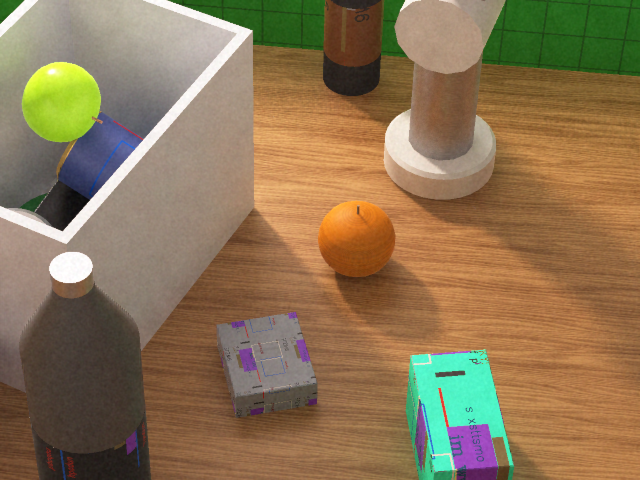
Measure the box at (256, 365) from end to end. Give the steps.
Physical span ≈ 7.6 cm
Edge pixels: (224, 371), (309, 357)
Apparent span = √((309 − 224)² + (371 − 357)²) = 86 px
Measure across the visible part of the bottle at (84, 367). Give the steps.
Physical span ≈ 8.6 cm
Edge pixels: (23, 373), (141, 363)
Apparent span = √((141 − 23)² + (373 − 363)²) = 118 px
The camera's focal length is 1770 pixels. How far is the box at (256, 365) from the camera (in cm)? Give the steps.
Depth = focal length × physical span ÷ apparent span = 1770 × 7.6 ÷ 86 = 156.4 cm
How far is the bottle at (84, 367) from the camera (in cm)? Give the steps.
Depth = focal length × physical span ÷ apparent span = 1770 × 8.6 ÷ 118 = 129.0 cm
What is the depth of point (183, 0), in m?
2.112
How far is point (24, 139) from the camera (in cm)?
166.5
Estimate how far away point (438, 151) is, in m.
1.724
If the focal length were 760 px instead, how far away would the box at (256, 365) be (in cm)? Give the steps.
Depth = focal length × physical span ÷ apparent span = 760 × 7.6 ÷ 86 = 67.2 cm
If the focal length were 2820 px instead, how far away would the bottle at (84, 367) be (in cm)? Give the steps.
Depth = focal length × physical span ÷ apparent span = 2820 × 8.6 ÷ 118 = 205.5 cm
